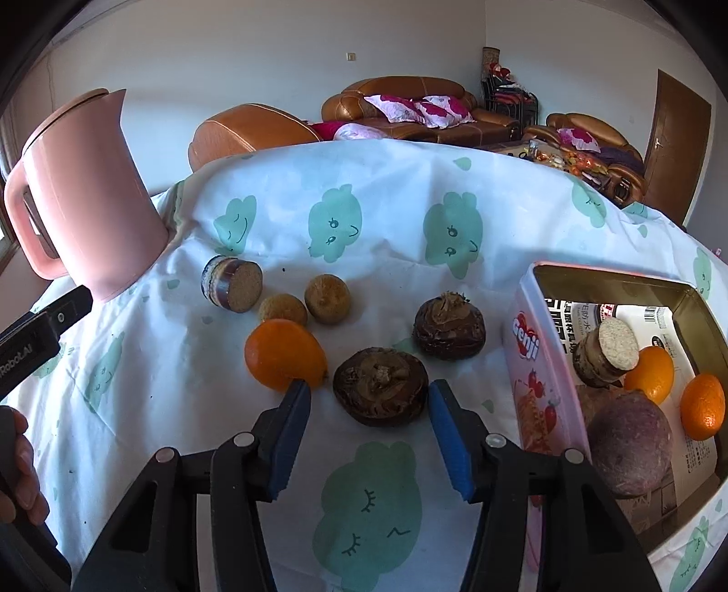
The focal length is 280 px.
I want to know how far the surface at <454, 214> is from the camera.
A: 38.8 centimeters
B: 26.6 centimeters
C: 18.2 centimeters
D: 12.5 centimeters
Answer:
C
Need depth of the surface at <193, 130> from the camera.
A: 72.4 centimeters
B: 36.7 centimeters
C: 282.4 centimeters
D: 143.0 centimeters
Answer:
D
I want to know how far the surface at <454, 214> is from the surface at <193, 130>.
A: 158.3 centimeters
B: 112.0 centimeters
C: 223.8 centimeters
D: 316.4 centimeters
Answer:
C
Find the distance between the surface at <364, 356> and the camera.
A: 12.5 centimeters
B: 6.6 centimeters
C: 3.5 centimeters
Answer:
A
depth from camera for the surface at <426, 319>
A: 25.9 centimeters
B: 14.0 centimeters
Answer:
B
